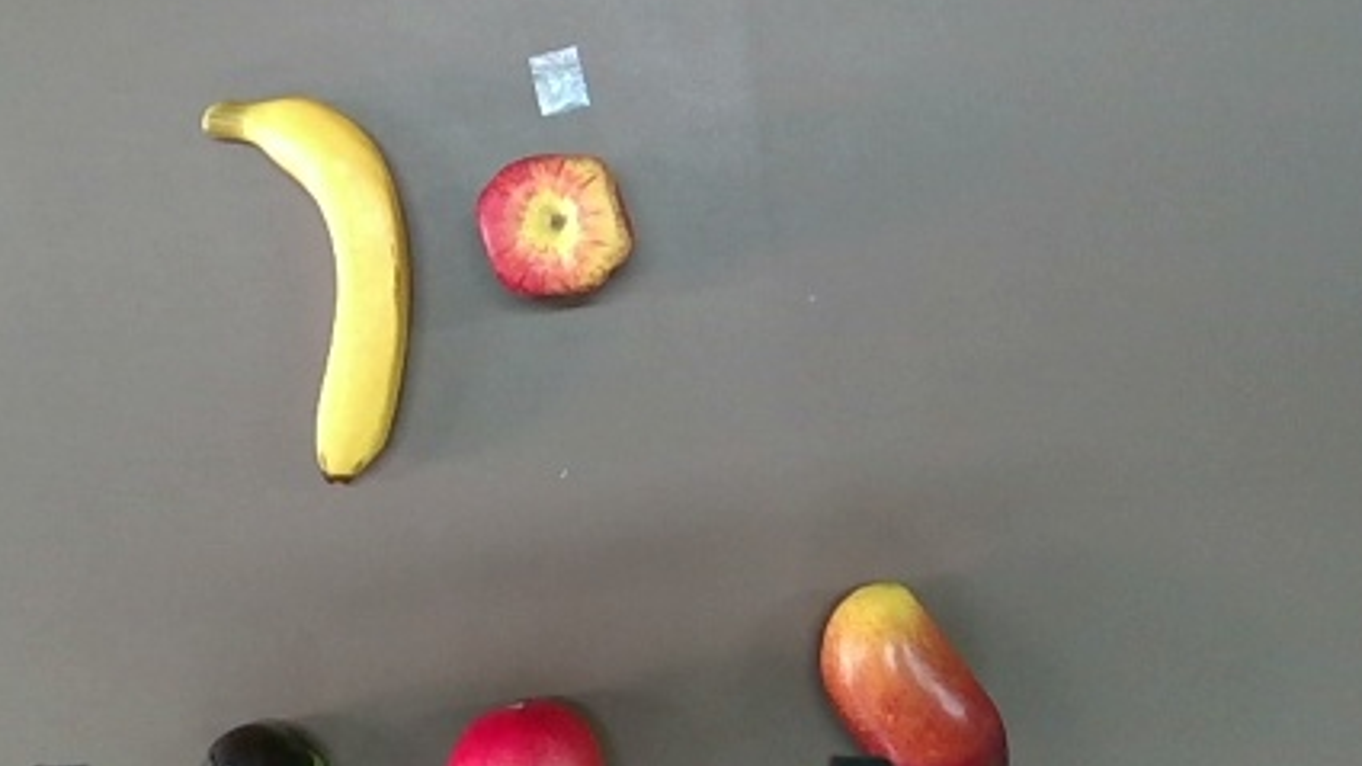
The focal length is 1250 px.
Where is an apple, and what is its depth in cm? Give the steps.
Position in the image: (556, 229)
Edge pixels: (479, 225), (629, 225)
Size in the image = 629 − 479 = 150 px
True size ≈ 6.7 cm
Distance from the camera = focal length × true size ÷ size in the image = 1250 × 6.7 ÷ 150 = 55.8 cm
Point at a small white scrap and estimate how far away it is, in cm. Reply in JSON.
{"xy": [556, 68], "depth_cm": 59.7}
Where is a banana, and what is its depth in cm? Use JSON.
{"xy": [315, 145], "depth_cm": 57.6}
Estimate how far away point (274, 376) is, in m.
0.612
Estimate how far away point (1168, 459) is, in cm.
59.1
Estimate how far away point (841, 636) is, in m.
0.573
